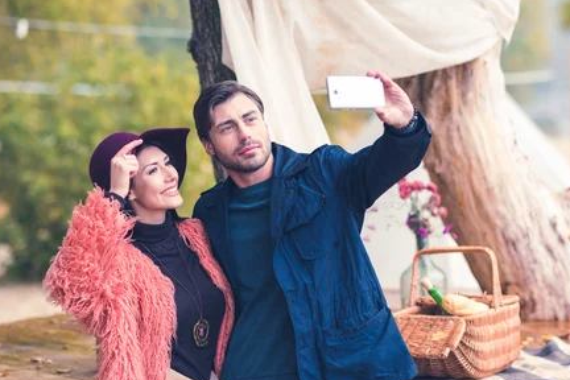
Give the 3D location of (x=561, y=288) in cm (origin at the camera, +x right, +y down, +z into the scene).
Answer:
(118, 42, 401)

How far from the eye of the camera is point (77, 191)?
932cm

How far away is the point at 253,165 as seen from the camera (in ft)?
8.04

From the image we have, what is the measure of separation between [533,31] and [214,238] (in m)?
45.7

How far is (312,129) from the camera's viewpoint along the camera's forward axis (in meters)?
3.33

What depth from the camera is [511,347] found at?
293 centimetres

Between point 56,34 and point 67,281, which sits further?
point 56,34

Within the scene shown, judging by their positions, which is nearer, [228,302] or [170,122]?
[228,302]

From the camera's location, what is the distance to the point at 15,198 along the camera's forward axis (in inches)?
375

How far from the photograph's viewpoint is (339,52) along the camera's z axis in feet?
11.5

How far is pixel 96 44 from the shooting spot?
12.3m

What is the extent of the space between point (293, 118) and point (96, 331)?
4.12 feet

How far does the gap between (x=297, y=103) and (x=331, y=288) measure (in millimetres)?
1097

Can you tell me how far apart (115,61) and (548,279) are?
22.4ft

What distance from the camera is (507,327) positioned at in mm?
2904

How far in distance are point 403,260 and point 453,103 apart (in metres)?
0.94

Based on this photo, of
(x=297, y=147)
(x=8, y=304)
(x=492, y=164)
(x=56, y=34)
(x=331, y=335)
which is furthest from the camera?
(x=56, y=34)

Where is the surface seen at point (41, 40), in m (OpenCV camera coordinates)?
(-4.91, -3.02, 18.99)

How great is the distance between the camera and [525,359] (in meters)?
3.13

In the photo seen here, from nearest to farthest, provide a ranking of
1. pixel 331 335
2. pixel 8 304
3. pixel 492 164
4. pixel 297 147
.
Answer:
pixel 331 335 → pixel 297 147 → pixel 492 164 → pixel 8 304

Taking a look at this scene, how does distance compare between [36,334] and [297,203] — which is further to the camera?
[36,334]

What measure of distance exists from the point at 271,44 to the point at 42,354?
1.41m

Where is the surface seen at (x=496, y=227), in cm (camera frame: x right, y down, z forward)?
(90, 16, 398)
